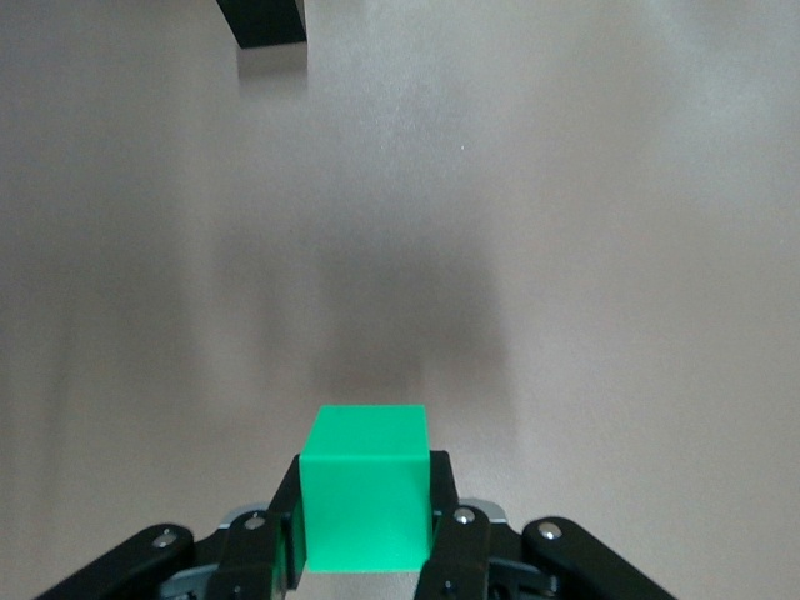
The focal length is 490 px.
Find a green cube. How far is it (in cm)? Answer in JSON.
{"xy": [365, 456], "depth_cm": 12.5}
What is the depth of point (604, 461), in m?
0.22
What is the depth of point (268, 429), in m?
0.22
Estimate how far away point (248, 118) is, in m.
0.24
